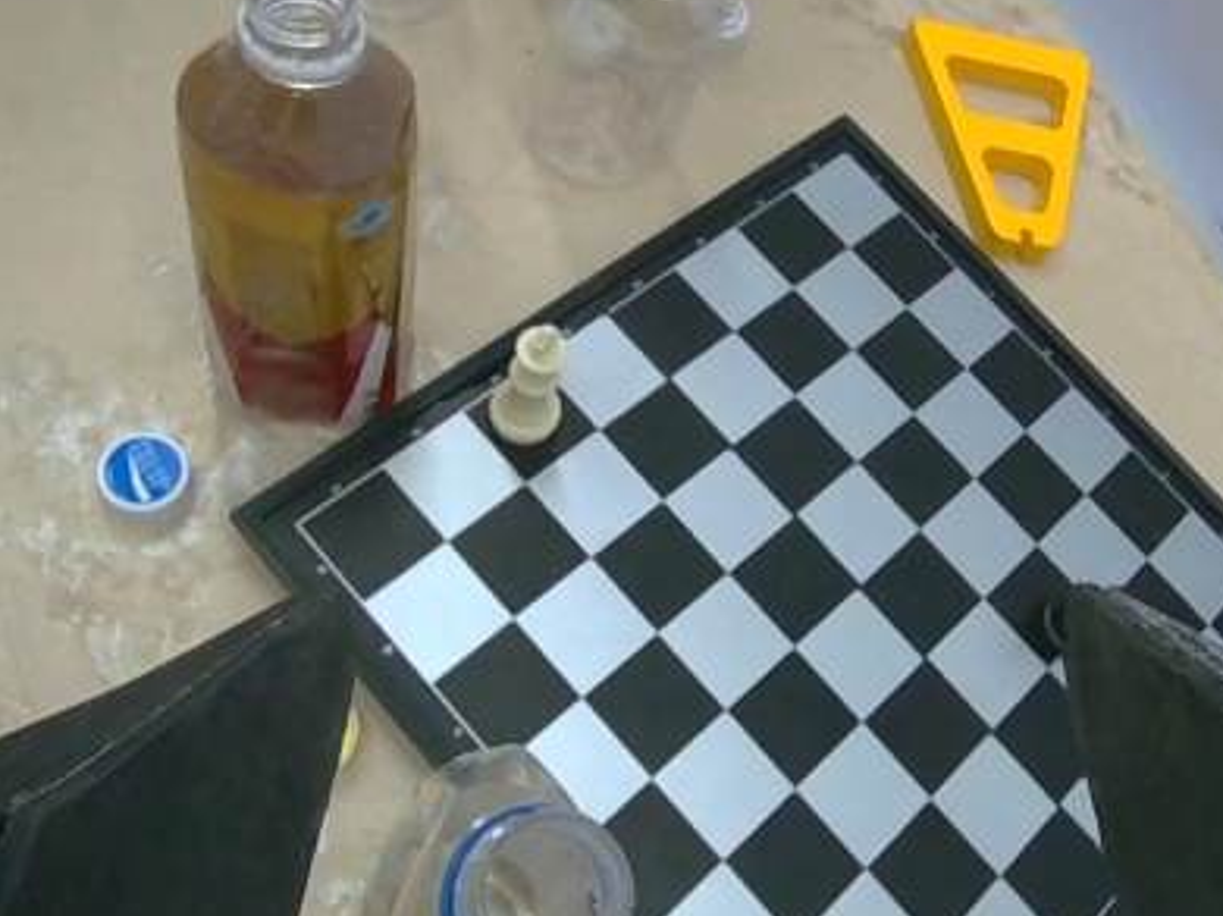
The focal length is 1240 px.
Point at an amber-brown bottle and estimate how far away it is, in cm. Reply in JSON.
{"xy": [299, 105], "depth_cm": 31.5}
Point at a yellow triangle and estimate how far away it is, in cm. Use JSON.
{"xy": [983, 145], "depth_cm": 57.6}
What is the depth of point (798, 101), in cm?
57.5
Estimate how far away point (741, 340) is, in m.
0.489
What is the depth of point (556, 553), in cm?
43.3
